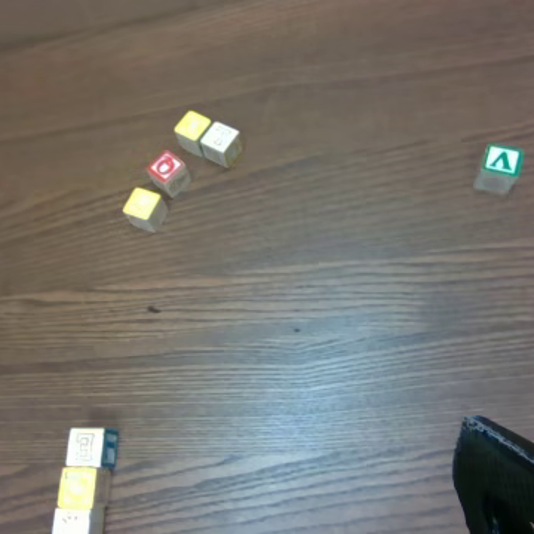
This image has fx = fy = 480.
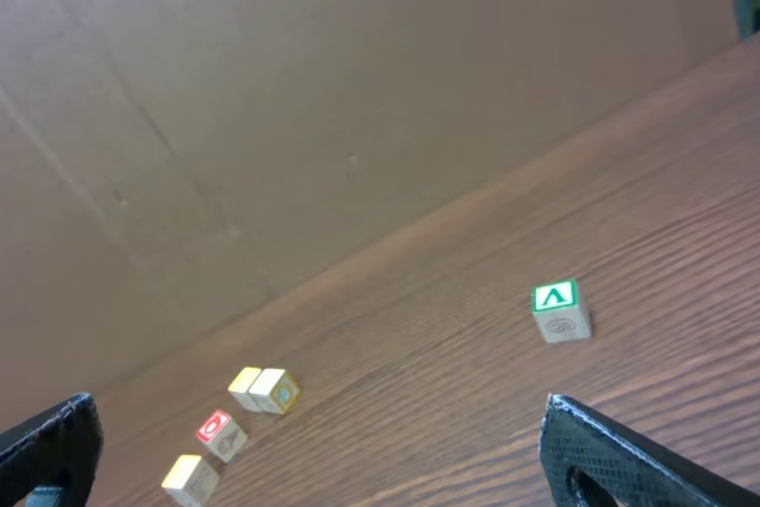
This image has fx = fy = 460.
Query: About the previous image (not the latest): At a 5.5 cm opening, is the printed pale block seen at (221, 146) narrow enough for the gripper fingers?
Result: Yep.
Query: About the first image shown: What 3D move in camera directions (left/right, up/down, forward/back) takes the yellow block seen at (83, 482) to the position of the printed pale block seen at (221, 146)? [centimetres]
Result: right by 11.0, then up by 29.2, then forward by 10.3
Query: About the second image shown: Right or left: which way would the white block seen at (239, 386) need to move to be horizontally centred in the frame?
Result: right
